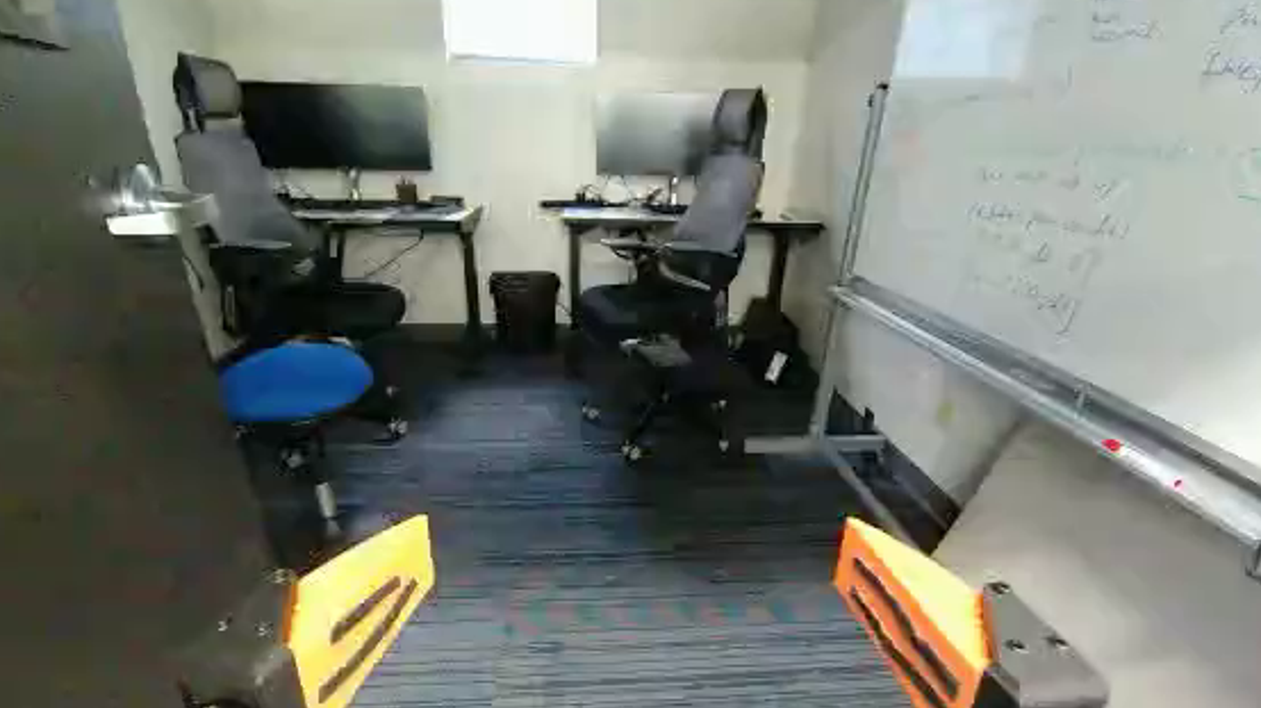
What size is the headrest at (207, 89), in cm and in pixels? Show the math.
Actual span ~ 18.4 cm
Edges: (207, 60), (207, 121)
Apparent span = 121 - 60 = 61 px
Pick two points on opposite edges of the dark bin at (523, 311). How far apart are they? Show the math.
Actual span ~ 30.3 cm
Edges: (497, 311), (554, 311)
Apparent span = 554 - 497 = 57 px
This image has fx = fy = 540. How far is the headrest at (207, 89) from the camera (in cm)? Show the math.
Depth = focal length * actual span / apparent span = 540 * 18.4 / 61 = 162.9 cm
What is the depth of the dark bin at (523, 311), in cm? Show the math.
Depth = focal length * actual span / apparent span = 540 * 30.3 / 57 = 287.1 cm
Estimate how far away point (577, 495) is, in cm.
182.0
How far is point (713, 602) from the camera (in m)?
1.419
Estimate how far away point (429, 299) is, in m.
3.080
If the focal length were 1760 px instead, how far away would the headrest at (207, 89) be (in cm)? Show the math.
Depth = focal length * actual span / apparent span = 1760 * 18.4 / 61 = 530.9 cm
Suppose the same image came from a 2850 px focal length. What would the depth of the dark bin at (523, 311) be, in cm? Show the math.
Depth = focal length * actual span / apparent span = 2850 * 30.3 / 57 = 1515.0 cm
